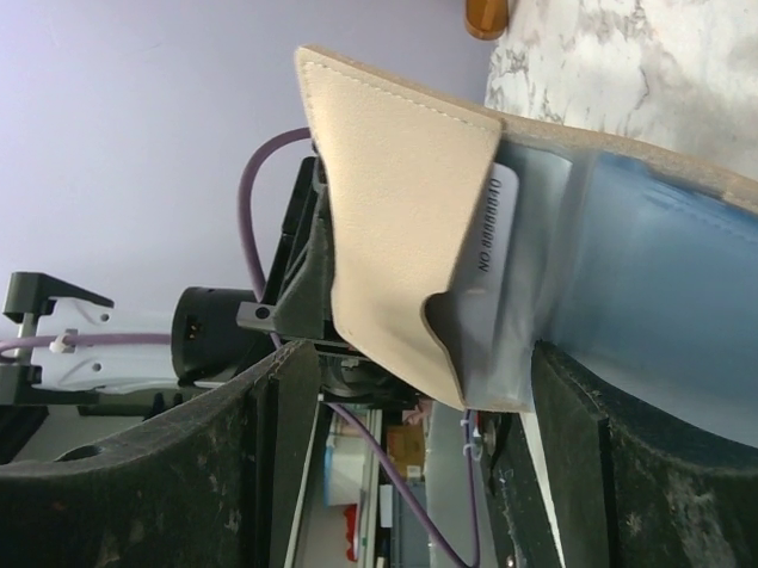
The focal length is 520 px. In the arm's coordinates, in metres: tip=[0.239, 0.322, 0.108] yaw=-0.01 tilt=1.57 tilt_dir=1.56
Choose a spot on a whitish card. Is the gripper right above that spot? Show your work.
Whitish card: at (491, 240)
Going straight down, the gripper lands at: (422, 350)
Offset right in the image ≈ 0.039 m
Offset up in the image ≈ 0.008 m
Image right, in the arm's axes = (cos(yaw), sin(yaw)) = (cos(-0.01), sin(-0.01)) = (1.000, -0.010)
Image up, in the arm's axes = (-sin(yaw), cos(yaw)) = (0.010, 1.000)
Move = offset right × image right + offset up × image up = 0.039 × (1.000, -0.010) + 0.008 × (0.010, 1.000) = (0.039, 0.008) m
Goal = tip + move = (0.239, 0.322) + (0.039, 0.008) = (0.278, 0.330) m
Length of the move = √(0.039² + 0.008²) = 0.040 m
Lined up (within 0.02 m)? 0.040 ≥ 0.02, so no
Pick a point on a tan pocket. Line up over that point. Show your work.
Tan pocket: at (398, 210)
Going straight down, the gripper lands at: (422, 350)
Offset right in the image ≈ 0.040 m (as if seen from straight overhead; perspective puts the point's pixel left of the landing spot)
Offset up in the image ≈ 0.013 m
Image right, in the arm's axes = (cos(yaw), sin(yaw)) = (cos(-0.01), sin(-0.01)) = (1.000, -0.010)
Image up, in the arm's axes = (-sin(yaw), cos(yaw)) = (0.010, 1.000)
Move = offset right × image right + offset up × image up = 0.040 × (1.000, -0.010) + 0.013 × (0.010, 1.000) = (0.040, 0.013) m
Goal = tip + move = (0.239, 0.322) + (0.040, 0.013) = (0.279, 0.335) m
Length of the move = √(0.040² + 0.013²) = 0.042 m
Lined up before moving (within 0.02 m)? 0.042 ≥ 0.02, so no
